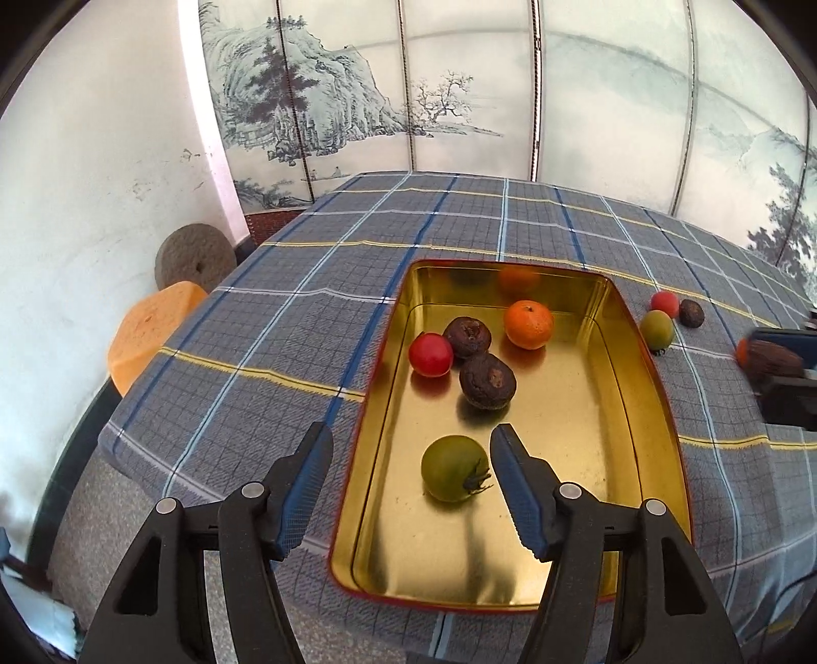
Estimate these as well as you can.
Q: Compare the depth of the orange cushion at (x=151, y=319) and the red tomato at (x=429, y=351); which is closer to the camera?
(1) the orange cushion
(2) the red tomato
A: (2) the red tomato
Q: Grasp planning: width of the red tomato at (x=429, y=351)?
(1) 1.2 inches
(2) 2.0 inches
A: (1) 1.2 inches
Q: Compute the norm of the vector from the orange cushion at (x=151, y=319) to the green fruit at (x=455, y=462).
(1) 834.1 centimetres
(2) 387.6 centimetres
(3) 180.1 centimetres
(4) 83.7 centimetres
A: (4) 83.7 centimetres
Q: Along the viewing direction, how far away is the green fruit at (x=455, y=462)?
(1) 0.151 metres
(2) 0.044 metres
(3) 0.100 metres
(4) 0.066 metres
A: (1) 0.151 metres
